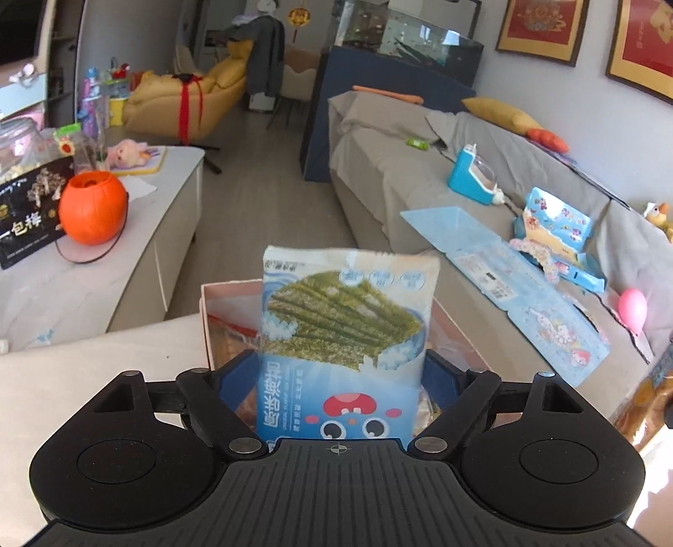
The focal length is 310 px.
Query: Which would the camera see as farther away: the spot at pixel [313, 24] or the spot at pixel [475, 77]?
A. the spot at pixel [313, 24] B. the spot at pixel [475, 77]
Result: A
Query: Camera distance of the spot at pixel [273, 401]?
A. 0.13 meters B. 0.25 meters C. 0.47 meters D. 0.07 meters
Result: A
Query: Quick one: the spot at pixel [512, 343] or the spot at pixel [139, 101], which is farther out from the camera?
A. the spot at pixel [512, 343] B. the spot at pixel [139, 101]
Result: B
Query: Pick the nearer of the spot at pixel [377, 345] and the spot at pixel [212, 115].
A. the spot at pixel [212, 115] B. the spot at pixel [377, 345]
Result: B
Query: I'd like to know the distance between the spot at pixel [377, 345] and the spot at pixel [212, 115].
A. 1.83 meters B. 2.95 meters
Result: A
